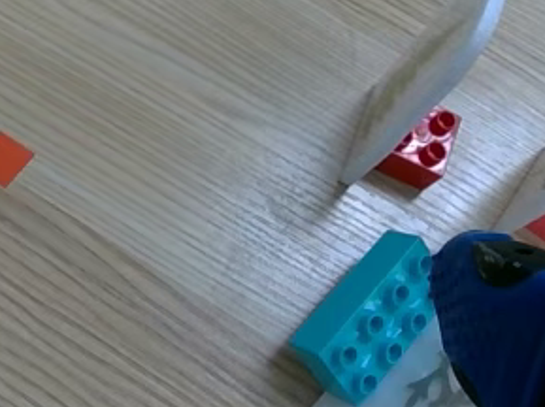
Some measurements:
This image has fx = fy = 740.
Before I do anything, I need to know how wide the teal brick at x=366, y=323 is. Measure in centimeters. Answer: 3.8 centimetres.
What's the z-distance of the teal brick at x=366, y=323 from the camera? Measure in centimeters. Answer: 28.4 centimetres.
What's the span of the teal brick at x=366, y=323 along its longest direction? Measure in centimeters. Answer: 6.8 centimetres.
